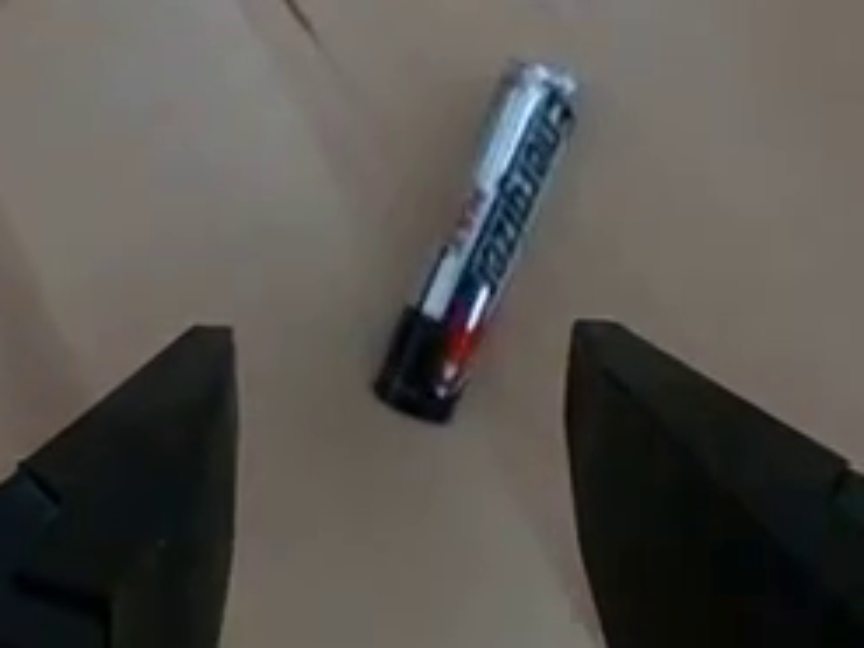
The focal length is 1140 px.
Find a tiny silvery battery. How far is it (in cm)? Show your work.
Location: (529, 124)
Edges: (408, 410), (553, 68)
Apparent size = √((553 − 408)² + (410 − 68)²) = 371 px
True size ≈ 4.4 cm
Distance from the camera = focal length × true size ÷ apparent size = 1140 × 4.4 ÷ 371 = 13.5 cm
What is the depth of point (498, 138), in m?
0.136
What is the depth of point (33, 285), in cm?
14.7
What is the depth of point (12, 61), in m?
0.147
